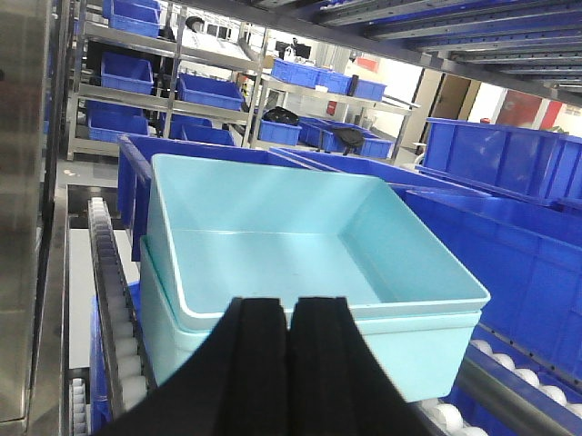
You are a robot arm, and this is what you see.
<question>Let me know the depth of point (139, 328).</question>
<answer>0.507 metres</answer>
<question>camera to point (505, 154) distance pls</question>
<answer>1.057 metres</answer>
<question>Need to know how much deeper point (281, 212) is than point (312, 324).</question>
<answer>0.503 metres</answer>
<question>How far from the camera would you say point (237, 358) is?</question>
<answer>0.097 metres</answer>
